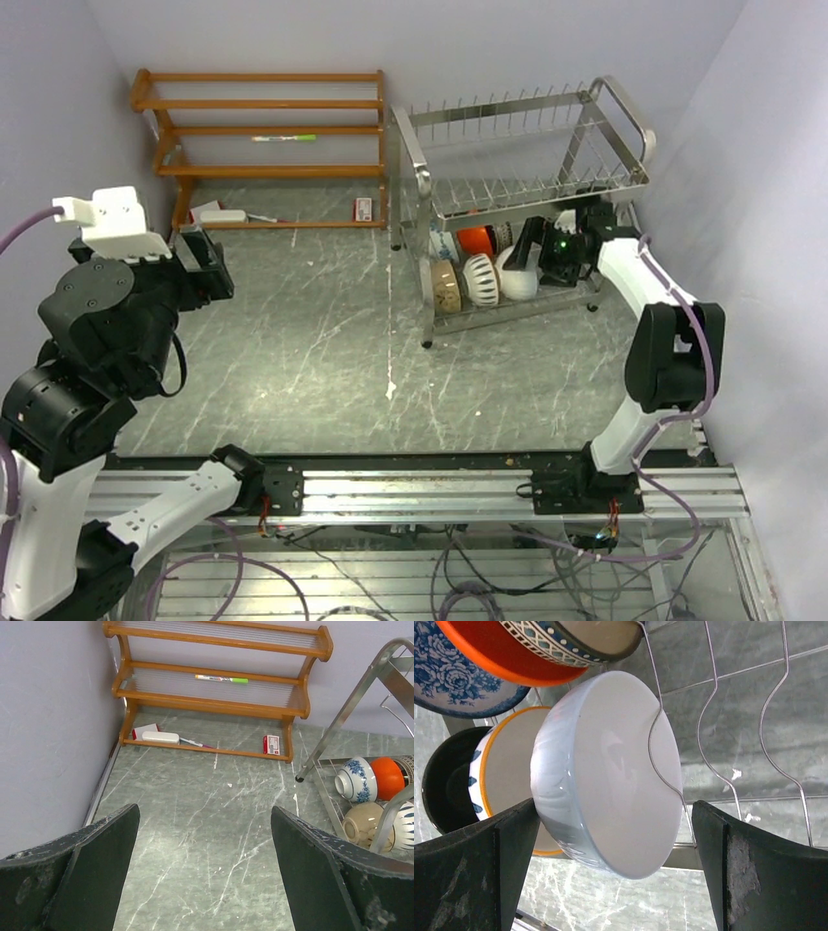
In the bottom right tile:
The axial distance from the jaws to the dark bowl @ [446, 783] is 3 in.
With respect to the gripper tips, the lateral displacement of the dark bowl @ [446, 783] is 7 in to the left.
